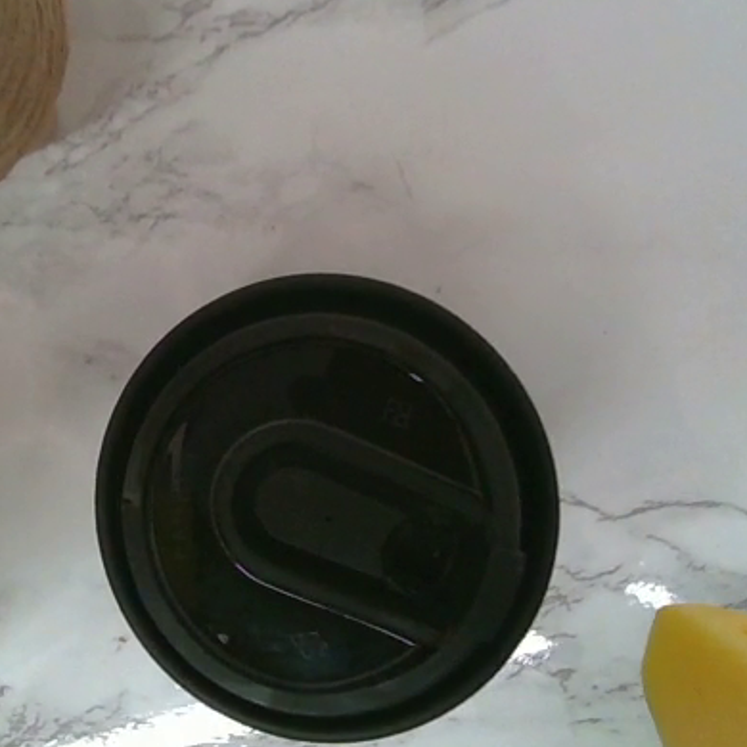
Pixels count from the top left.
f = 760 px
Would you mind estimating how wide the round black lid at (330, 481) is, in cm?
9
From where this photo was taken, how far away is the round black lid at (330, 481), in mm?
149
